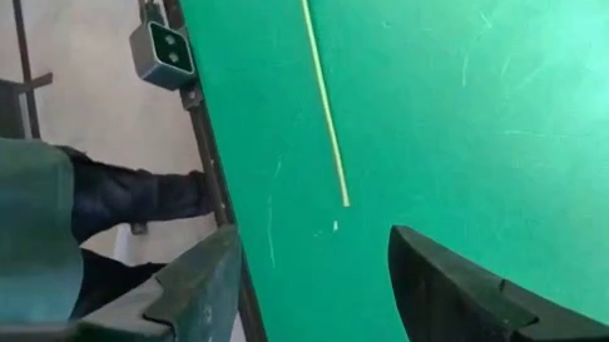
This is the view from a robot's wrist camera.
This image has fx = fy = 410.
(1) How far does the point at column 181, row 139 sit from the point at column 68, row 140?
1: 2.11 metres
2: 1.24 metres
3: 0.43 metres
4: 0.73 metres
Solution: 4: 0.73 metres
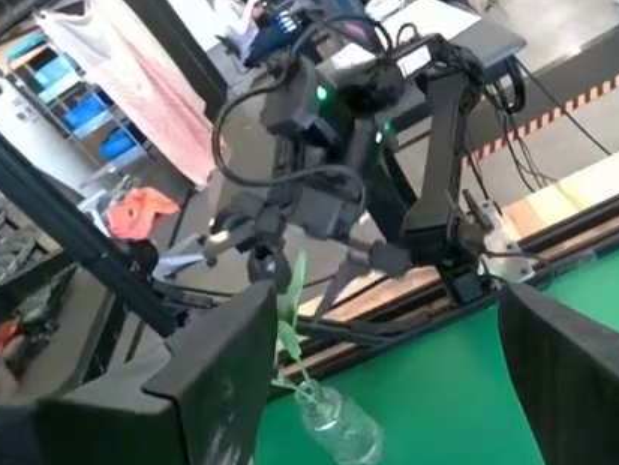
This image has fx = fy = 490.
(2) How far does the point at column 170, row 134 sit from the point at column 475, row 296?
1: 15.93 metres
2: 10.06 metres
3: 4.01 metres
4: 6.35 metres
Solution: 3: 4.01 metres
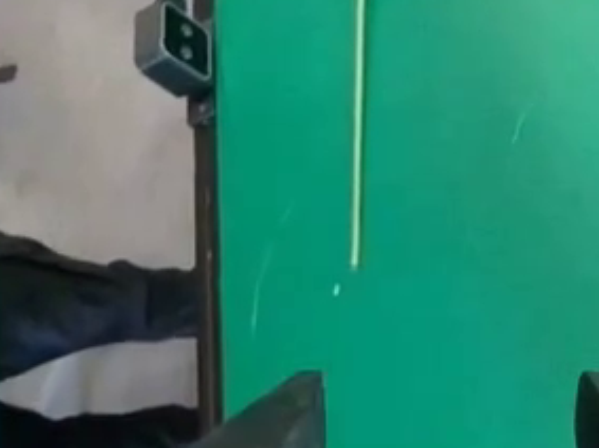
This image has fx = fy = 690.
(3) How far does the point at column 176, row 250 sit from the point at column 7, row 70?
1: 1.05 metres
2: 2.00 metres
Solution: 1: 1.05 metres
